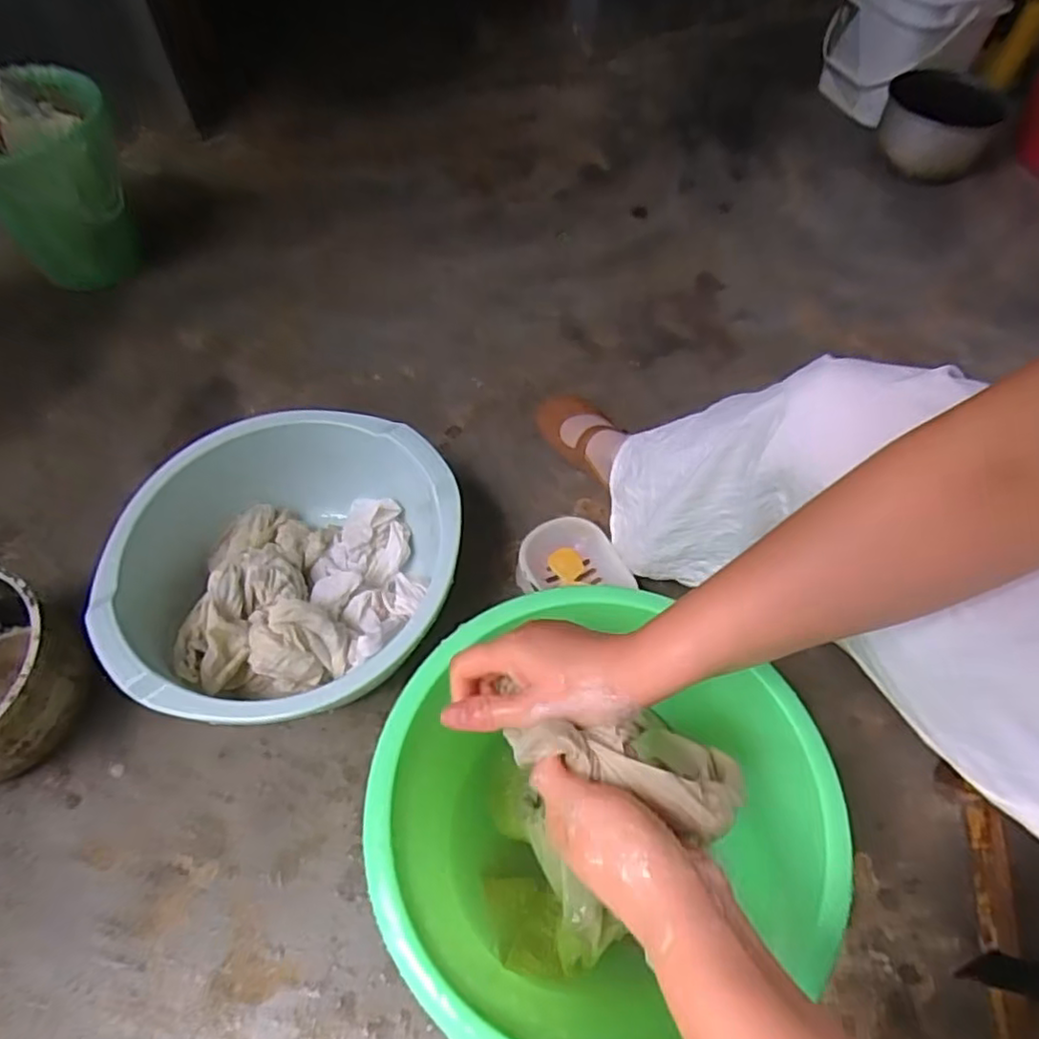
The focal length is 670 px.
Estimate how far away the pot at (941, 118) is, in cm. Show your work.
Edges: (880, 121), (1004, 120)
Actual span ≈ 23.1 cm
Span in the image = sqrt((1004 - 880)^2 + (121 - 120)^2) = 124 px
Depth = focal length * actual span / span in the image = 670 * 23.1 / 124 = 124.8 cm
